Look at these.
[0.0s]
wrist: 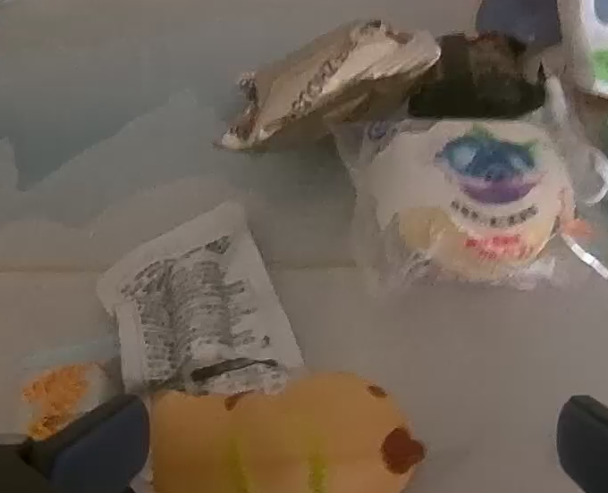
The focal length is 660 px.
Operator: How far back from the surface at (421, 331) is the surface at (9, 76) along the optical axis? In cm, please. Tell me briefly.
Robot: by 20.3 cm
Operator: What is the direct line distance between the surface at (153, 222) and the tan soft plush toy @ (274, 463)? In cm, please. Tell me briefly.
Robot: Estimated: 16.0 cm.
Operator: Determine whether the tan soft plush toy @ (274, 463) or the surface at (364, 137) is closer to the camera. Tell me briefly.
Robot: The tan soft plush toy @ (274, 463) is closer.
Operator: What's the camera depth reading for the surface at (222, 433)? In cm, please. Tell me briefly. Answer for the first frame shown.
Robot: It's roughly 17.2 cm from the lens.
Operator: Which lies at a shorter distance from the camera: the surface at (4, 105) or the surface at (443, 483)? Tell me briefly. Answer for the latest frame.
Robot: The nearer one is the surface at (443, 483).
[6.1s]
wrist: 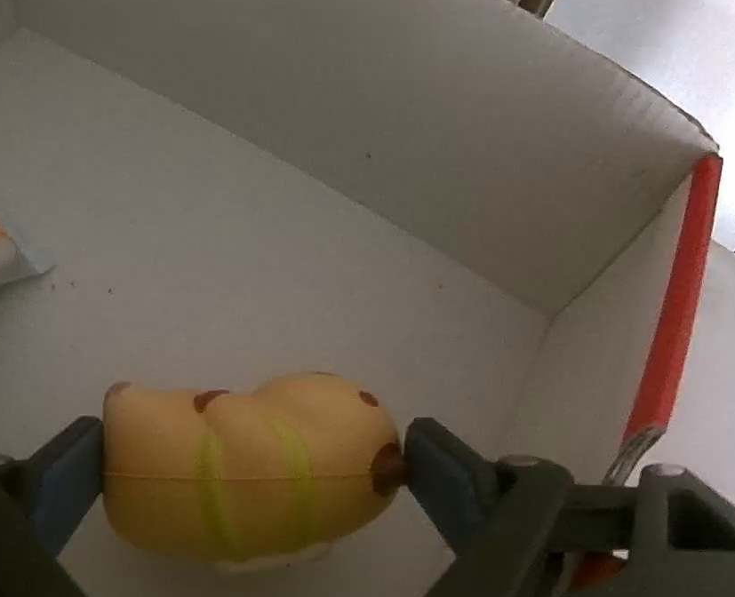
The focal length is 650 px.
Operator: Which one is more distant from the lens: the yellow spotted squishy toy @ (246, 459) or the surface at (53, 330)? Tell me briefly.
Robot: The surface at (53, 330) is the farther one.
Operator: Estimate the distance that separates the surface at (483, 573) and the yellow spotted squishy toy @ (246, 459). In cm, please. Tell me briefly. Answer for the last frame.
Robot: 6.7 cm or so.
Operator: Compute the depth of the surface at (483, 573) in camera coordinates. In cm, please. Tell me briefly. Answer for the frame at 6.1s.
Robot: About 6.9 cm.
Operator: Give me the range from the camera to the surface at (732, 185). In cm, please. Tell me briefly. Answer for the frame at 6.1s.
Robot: Close to 103.1 cm.
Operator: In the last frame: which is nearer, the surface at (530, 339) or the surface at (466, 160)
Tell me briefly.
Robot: I'd say the surface at (466, 160).
